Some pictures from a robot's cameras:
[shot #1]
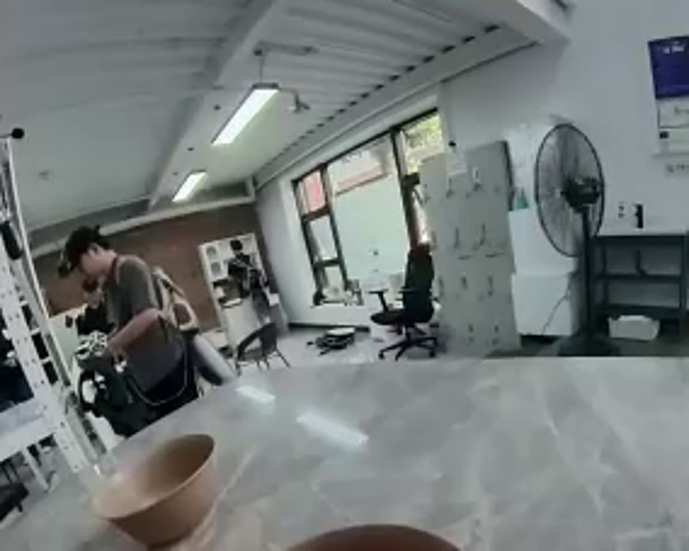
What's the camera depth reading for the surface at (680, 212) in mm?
Roughly 2000 mm.
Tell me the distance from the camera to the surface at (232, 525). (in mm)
Roughly 257 mm.
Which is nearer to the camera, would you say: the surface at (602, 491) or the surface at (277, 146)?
The surface at (602, 491).
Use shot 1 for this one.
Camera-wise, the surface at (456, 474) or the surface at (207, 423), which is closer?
The surface at (456, 474).
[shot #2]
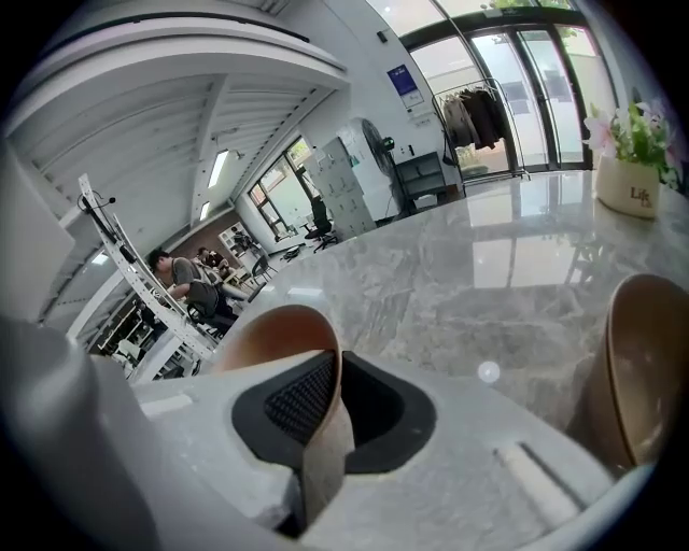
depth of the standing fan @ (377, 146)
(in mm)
Roughly 1741 mm.
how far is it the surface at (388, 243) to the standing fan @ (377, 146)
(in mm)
Roughly 2147 mm.
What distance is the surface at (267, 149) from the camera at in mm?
Roughly 3259 mm.
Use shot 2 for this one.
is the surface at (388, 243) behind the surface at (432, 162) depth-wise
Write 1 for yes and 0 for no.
0
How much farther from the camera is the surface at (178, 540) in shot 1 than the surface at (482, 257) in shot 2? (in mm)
96 mm.
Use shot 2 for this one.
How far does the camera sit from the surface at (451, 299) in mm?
Roughly 145 mm.
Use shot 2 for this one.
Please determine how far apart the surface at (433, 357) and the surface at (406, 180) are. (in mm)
Roughly 3002 mm.
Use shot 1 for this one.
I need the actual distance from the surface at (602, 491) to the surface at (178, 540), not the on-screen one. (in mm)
Roughly 332 mm.
